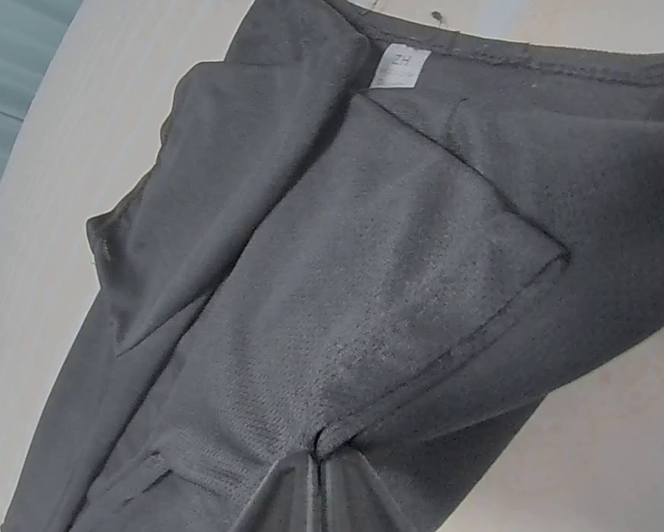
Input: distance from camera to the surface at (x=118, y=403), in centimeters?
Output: Its depth is about 18.5cm.
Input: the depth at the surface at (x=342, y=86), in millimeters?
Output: Looks like 132mm.
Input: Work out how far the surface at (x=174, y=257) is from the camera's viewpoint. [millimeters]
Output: Roughly 182mm.
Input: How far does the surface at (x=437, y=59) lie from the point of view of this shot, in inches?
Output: 4.9in, roughly.
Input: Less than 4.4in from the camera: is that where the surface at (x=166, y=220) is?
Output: no
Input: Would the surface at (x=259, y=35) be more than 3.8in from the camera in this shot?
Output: yes
